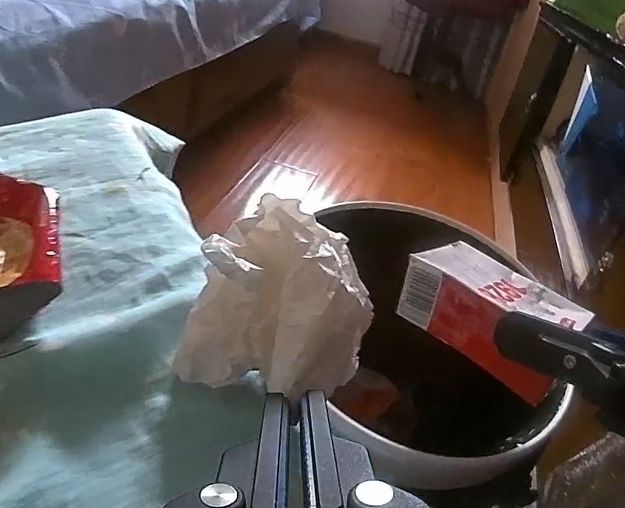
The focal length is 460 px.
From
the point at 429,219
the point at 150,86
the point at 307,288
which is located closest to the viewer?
the point at 307,288

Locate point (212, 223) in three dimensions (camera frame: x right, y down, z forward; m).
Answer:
(-0.221, -0.070, 1.004)

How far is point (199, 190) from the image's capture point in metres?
1.085

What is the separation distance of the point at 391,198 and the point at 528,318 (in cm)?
109.2

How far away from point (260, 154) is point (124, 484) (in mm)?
1195

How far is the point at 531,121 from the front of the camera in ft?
3.357

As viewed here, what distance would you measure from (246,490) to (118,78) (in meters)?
0.788

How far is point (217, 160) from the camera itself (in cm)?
119.9

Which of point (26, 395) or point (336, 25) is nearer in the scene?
point (26, 395)

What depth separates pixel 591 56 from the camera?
792 millimetres

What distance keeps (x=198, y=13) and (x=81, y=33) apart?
1.205 feet

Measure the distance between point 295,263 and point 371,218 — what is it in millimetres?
202

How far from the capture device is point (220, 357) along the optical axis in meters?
0.131

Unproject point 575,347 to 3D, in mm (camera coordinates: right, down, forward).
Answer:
(91, 30, 136)

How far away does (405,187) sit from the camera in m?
1.297

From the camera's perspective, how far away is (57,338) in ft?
0.531

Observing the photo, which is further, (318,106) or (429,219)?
(318,106)

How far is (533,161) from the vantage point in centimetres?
98.4

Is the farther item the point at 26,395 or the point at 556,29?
the point at 556,29

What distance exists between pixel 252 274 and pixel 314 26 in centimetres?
252.9

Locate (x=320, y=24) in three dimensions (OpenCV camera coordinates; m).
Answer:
(0.053, -1.274, 2.312)

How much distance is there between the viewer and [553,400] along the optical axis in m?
0.230

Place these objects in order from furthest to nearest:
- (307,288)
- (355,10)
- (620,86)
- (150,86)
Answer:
(355,10) → (150,86) → (620,86) → (307,288)
